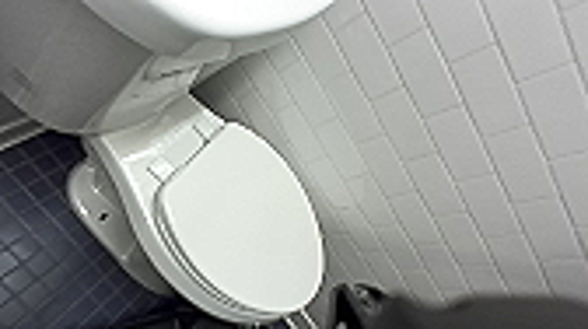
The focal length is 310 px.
Question: Estimate the lid at <236, 211>'s real width, not how big it looks in the image. Report lengths in cm.
Answer: That'd be about 42.4cm.

